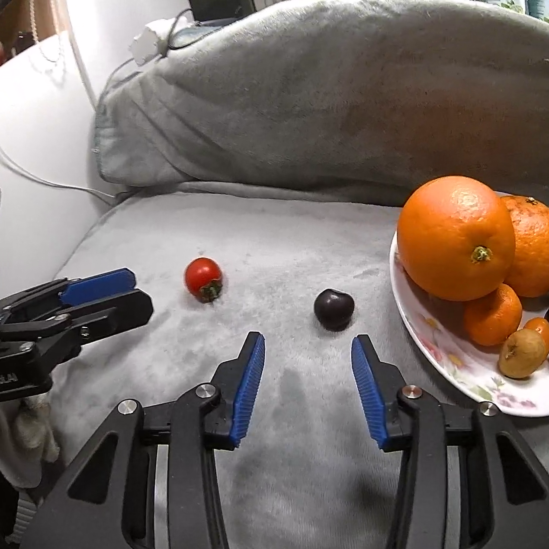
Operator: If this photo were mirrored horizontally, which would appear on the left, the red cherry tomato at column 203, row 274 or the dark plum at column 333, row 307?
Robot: the dark plum
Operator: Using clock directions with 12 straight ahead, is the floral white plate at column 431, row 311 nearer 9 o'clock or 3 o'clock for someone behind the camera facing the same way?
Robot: 3 o'clock
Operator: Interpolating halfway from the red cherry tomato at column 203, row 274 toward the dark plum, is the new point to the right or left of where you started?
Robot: right
